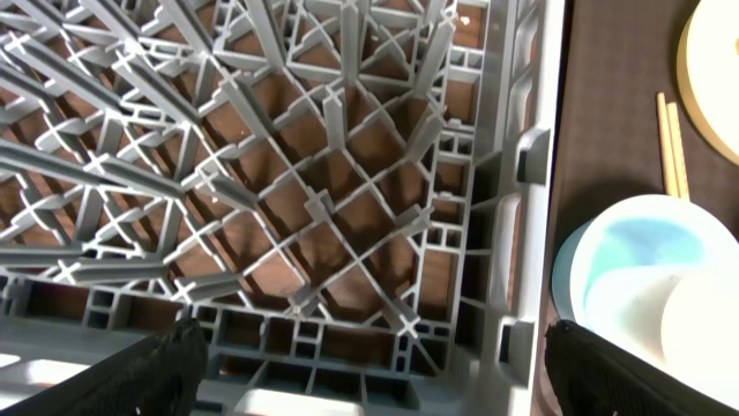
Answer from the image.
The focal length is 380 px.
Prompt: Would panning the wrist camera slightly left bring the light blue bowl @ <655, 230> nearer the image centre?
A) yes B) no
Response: B

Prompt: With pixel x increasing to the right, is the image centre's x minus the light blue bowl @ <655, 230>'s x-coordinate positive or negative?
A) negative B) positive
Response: A

